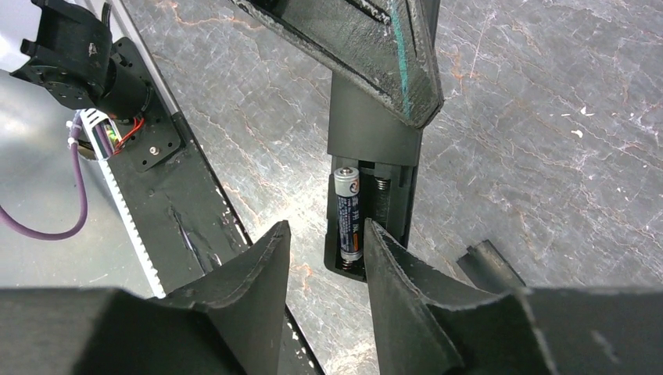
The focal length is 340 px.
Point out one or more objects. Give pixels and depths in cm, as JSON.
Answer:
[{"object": "remote control", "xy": [363, 129], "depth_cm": 13.3}]

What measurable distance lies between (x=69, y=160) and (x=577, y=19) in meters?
0.644

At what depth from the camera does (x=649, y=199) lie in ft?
1.040

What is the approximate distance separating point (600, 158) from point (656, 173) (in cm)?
4.7

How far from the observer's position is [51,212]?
1.450 ft

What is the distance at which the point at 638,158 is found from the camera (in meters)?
0.325

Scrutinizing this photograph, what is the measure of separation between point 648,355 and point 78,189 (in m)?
0.525

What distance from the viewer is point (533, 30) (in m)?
0.369

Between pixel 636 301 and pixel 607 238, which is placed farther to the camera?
pixel 607 238

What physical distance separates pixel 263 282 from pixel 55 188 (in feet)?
1.652

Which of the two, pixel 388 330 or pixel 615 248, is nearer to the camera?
pixel 388 330

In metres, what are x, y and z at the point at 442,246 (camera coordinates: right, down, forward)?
(0.115, 0.060, 0.345)

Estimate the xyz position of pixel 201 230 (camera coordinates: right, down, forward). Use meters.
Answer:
(-0.151, 0.051, 0.397)

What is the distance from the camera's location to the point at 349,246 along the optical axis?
0.482ft

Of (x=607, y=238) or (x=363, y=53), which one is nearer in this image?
(x=363, y=53)

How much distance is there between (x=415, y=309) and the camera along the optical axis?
0.199ft

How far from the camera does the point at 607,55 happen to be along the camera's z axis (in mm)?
349

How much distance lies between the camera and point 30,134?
1.565 feet
